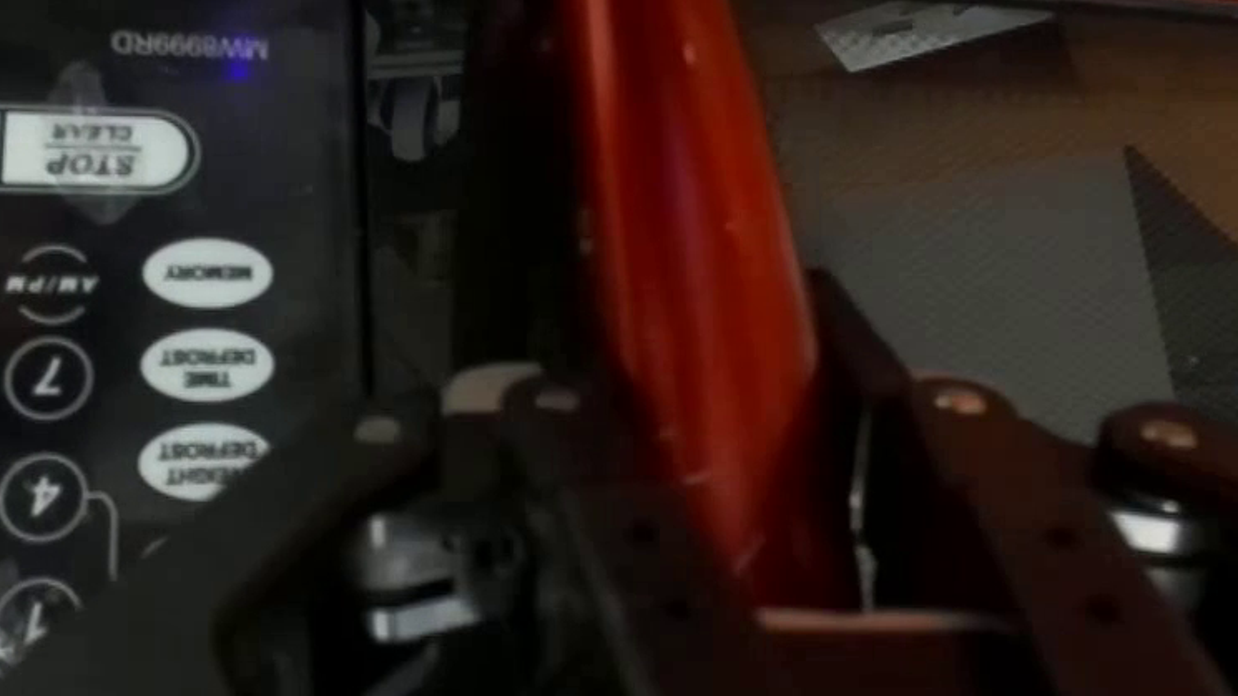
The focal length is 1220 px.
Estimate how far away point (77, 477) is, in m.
0.185
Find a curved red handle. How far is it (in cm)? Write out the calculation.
Location: (698, 284)
Edges: (585, 242), (779, 197)
Size in pixels = √((779 − 585)² + (242 − 197)²) = 199 px
Physical size ≈ 2.4 cm
Depth = focal length × physical size / size in pixels = 1220 × 2.4 / 199 = 14.7 cm
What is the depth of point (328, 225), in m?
0.189
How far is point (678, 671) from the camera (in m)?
0.080
